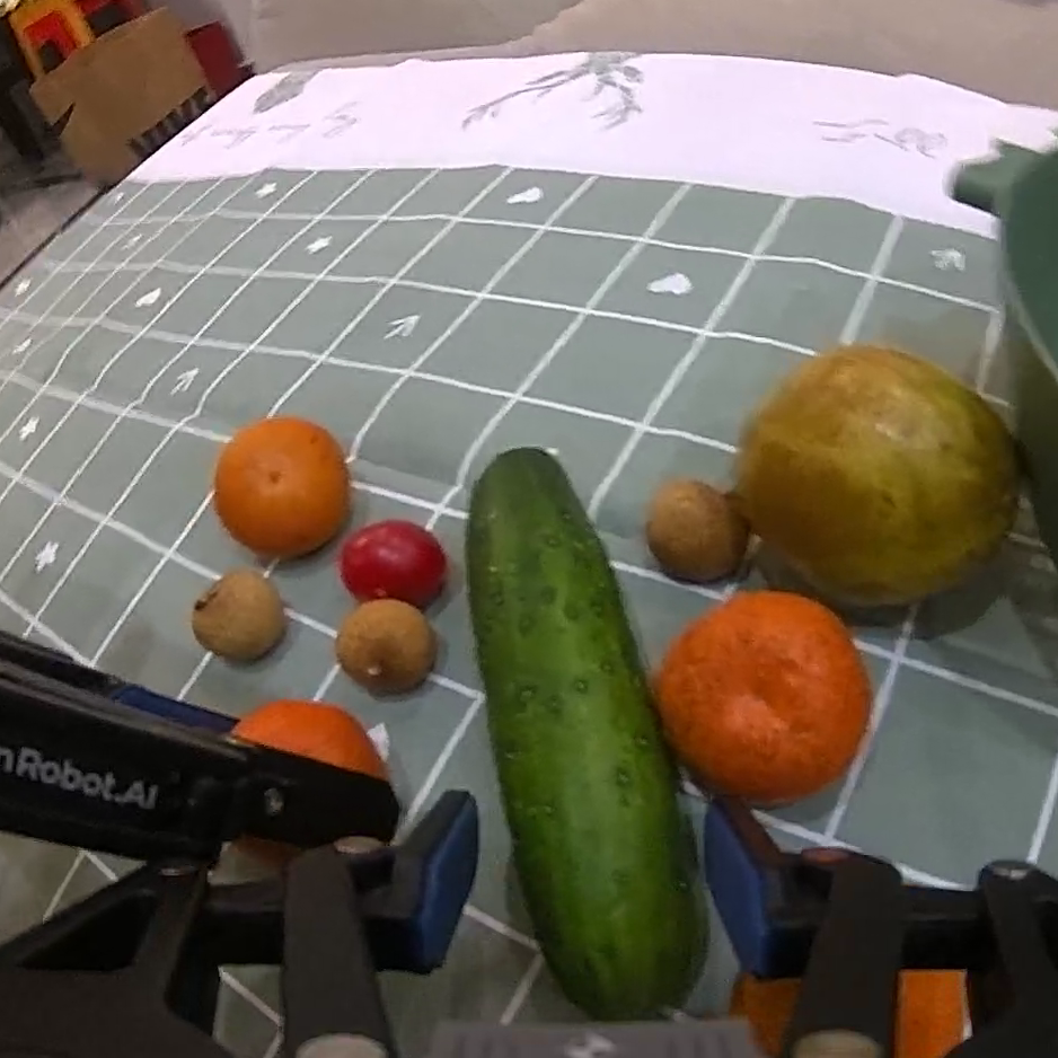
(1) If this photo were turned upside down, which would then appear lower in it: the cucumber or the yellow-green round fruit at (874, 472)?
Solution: The yellow-green round fruit
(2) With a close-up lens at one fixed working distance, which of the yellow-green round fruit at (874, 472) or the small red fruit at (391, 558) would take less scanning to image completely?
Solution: The small red fruit
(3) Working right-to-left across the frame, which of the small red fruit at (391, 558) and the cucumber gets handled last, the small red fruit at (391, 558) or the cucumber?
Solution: The small red fruit
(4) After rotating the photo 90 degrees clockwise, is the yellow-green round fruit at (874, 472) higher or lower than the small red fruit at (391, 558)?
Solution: Lower
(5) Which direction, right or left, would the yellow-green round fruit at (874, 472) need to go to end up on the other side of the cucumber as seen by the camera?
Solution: Left
